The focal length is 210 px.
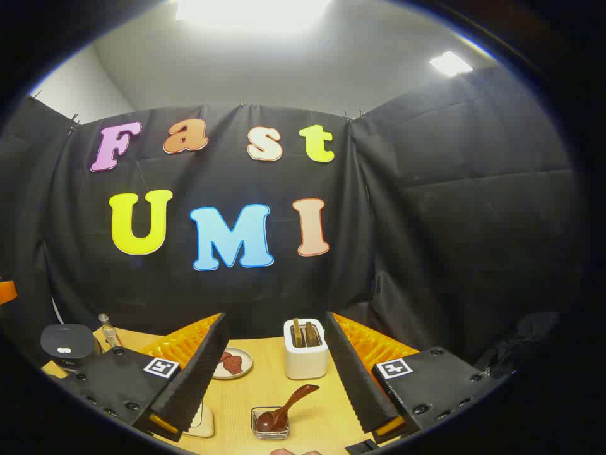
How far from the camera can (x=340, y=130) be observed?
4.014 ft

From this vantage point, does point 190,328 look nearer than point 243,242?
Yes

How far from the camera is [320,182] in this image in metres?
1.086

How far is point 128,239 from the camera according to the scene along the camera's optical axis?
653 millimetres

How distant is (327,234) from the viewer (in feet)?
3.464

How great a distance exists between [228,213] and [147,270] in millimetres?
483

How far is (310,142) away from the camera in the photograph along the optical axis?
1.088 metres

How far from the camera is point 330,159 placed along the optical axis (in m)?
1.143

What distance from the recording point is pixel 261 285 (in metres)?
0.887

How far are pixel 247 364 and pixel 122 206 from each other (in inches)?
36.16

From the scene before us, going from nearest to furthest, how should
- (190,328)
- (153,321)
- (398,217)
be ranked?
(190,328)
(153,321)
(398,217)

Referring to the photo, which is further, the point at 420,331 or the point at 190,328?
the point at 420,331

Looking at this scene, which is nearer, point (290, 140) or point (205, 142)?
point (205, 142)

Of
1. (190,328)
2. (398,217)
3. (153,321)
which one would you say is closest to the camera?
(190,328)

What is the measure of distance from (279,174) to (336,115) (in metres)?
0.742

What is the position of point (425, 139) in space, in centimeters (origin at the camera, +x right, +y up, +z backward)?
(62.5, 48.6, -78.1)

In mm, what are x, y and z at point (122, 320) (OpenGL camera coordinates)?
(-865, -522, -589)

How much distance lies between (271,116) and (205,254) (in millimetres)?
919

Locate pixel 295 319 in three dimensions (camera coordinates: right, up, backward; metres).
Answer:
(-0.015, -0.315, -0.559)

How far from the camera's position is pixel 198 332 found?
9.7cm

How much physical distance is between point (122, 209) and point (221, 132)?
655 mm

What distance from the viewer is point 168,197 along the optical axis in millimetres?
742

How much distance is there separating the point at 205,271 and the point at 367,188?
100.3 centimetres
